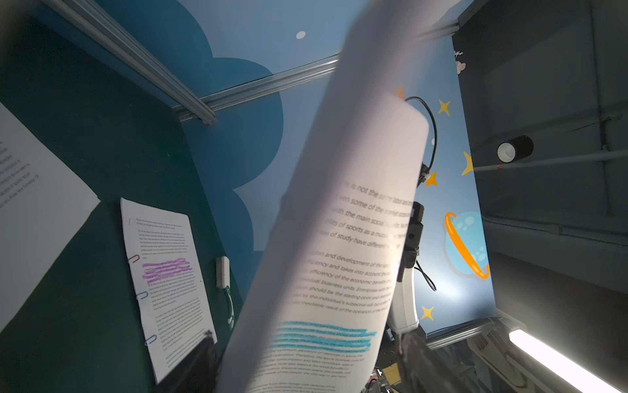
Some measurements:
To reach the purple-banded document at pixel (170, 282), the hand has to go left.
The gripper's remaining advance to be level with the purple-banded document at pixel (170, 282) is 25.3 cm.
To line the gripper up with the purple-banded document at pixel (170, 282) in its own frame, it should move 26.3 cm to the left and 20.7 cm down.
